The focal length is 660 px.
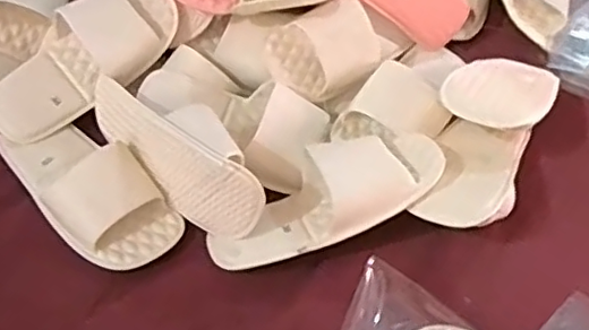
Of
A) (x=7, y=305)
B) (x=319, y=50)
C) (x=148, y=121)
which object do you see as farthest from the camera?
(x=319, y=50)

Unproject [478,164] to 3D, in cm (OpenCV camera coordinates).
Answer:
(18.2, 0.1, 69.1)

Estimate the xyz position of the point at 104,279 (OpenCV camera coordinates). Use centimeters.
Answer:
(-18.1, 10.9, 60.9)

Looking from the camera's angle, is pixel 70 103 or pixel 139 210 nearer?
pixel 139 210

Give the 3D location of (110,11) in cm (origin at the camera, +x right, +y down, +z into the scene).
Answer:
(-20.0, -16.5, 70.8)

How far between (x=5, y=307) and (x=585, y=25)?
2.613 feet

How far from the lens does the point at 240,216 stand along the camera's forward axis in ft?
2.012

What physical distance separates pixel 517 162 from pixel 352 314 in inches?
10.18

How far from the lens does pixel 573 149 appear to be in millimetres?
799

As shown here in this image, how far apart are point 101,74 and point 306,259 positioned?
0.307 m

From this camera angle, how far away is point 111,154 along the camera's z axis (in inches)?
25.30

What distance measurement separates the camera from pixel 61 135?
706mm

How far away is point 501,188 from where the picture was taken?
0.647 metres

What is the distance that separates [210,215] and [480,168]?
273 millimetres

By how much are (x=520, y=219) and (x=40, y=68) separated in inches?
21.30

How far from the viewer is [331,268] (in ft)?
2.022

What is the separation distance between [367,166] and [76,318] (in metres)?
0.310

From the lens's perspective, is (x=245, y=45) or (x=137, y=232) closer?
(x=137, y=232)

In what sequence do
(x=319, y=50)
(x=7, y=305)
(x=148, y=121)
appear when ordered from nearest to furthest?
(x=7, y=305) → (x=148, y=121) → (x=319, y=50)

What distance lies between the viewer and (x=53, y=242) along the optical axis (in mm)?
614

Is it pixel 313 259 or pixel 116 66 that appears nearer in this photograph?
pixel 313 259

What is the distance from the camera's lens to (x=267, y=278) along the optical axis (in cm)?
61.4

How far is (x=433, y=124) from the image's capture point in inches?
30.21
